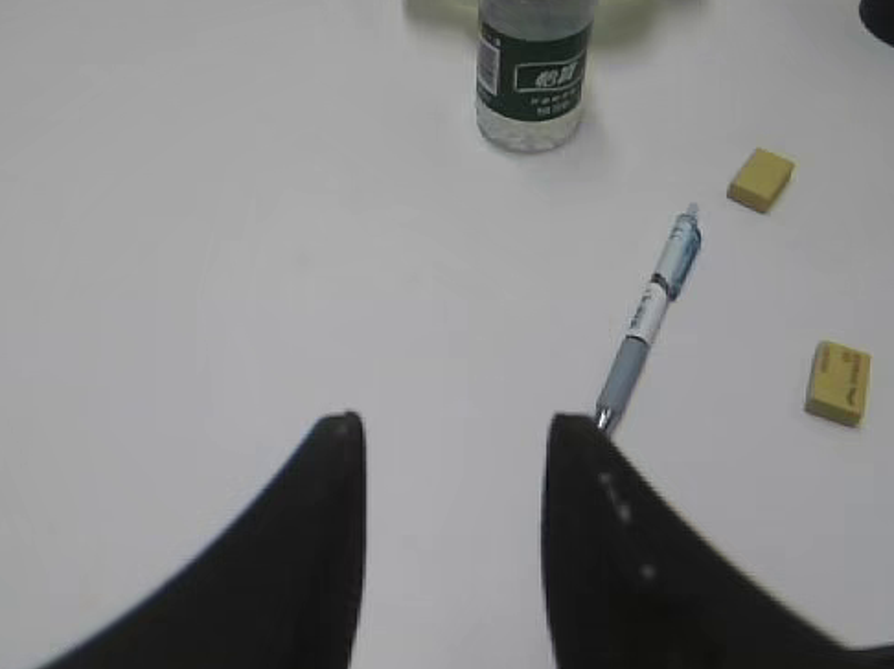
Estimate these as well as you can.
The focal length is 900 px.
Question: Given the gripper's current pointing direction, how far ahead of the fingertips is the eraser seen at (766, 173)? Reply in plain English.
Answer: Looks like 35.1 cm.

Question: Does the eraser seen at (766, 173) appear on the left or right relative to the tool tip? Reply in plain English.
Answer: My answer: right.

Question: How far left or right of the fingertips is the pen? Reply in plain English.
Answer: From here, 11.9 cm to the right.

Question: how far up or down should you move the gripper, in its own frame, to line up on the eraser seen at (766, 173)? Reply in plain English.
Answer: Shift 6.5 cm down.

